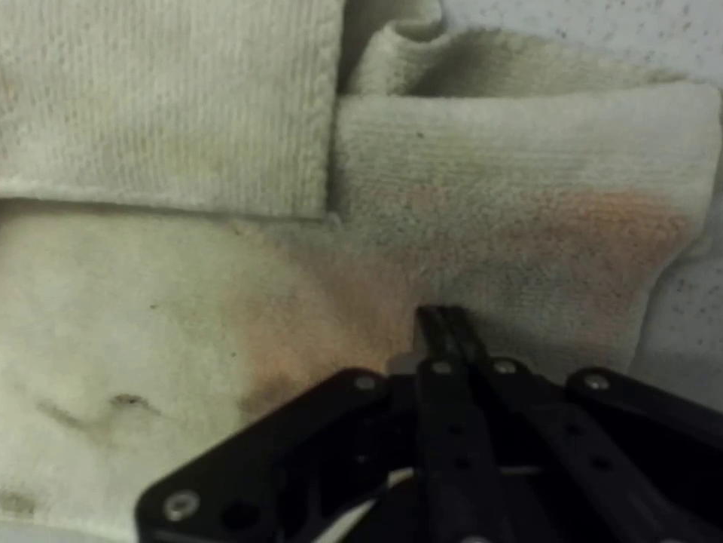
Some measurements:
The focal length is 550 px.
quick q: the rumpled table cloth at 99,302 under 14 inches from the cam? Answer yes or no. yes
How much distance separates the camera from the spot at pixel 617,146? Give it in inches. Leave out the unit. 5.6
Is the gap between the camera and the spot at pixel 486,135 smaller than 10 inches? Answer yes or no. yes
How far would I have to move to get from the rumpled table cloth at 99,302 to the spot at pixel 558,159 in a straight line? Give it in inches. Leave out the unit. 5.5
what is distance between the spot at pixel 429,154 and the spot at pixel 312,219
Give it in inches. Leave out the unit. 1.4
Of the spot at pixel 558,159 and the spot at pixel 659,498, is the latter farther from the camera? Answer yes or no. no
